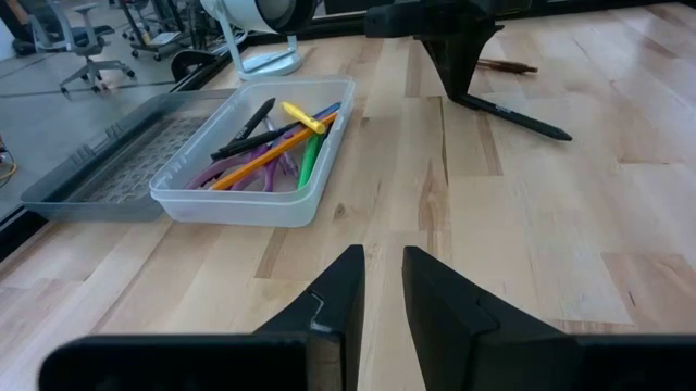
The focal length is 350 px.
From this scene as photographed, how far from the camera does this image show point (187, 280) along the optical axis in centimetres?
24.6

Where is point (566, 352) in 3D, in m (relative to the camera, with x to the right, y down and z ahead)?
(0.023, 0.016, 0.037)

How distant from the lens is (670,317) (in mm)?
180

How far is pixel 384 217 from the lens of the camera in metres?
0.27

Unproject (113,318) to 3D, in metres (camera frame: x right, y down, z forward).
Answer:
(-0.156, 0.079, 0.229)

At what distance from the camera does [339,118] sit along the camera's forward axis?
33.6cm

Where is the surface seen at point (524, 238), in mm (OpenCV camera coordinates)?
(115, 26, 233)

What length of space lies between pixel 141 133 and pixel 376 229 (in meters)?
0.33

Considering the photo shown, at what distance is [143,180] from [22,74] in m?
4.89

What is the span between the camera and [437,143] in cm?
33.2

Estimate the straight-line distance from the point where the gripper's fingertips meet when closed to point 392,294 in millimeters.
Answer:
113

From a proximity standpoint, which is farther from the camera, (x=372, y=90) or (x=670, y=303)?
(x=372, y=90)

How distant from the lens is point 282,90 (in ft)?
1.33

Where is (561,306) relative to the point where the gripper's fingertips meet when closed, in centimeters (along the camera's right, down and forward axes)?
(10.6, 4.1, 8.3)

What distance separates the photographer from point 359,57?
0.54 meters

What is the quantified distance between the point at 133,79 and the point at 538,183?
3708mm

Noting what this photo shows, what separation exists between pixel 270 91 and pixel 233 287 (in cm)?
25.2

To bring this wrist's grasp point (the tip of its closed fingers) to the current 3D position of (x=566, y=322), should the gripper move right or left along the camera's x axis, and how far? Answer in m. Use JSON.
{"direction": "right", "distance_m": 0.105}

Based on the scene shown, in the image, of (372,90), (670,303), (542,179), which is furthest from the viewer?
(372,90)

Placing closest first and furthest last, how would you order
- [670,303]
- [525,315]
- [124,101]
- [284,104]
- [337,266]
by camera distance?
1. [525,315]
2. [337,266]
3. [670,303]
4. [284,104]
5. [124,101]

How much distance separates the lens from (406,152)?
12.95 inches

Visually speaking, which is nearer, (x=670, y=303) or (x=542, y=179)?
(x=670, y=303)

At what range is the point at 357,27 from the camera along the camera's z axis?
0.63m

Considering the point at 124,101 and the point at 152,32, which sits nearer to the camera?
the point at 124,101

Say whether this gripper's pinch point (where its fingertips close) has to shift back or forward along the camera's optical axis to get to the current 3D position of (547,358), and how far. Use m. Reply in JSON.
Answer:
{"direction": "back", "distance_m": 0.069}

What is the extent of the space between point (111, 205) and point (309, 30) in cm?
48.1

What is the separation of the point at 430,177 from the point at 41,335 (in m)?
0.30
